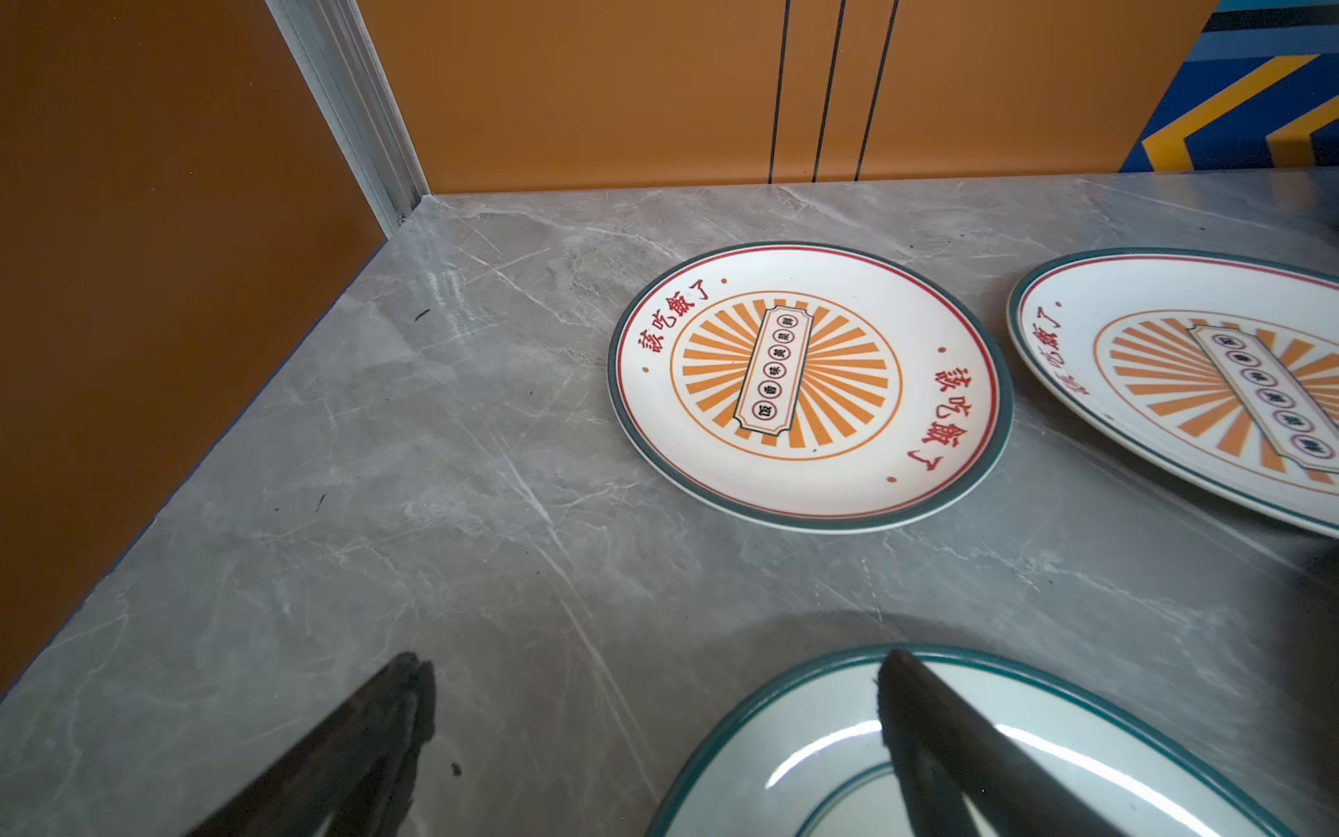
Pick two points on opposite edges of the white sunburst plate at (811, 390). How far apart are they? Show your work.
Actual size ≈ 17.7 cm
Edge pixels: (608, 367), (1012, 407)
Size in pixels = √((1012 - 608)² + (407 - 367)²) = 406 px
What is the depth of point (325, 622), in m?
0.179
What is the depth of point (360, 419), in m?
0.246
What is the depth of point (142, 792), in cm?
14.9
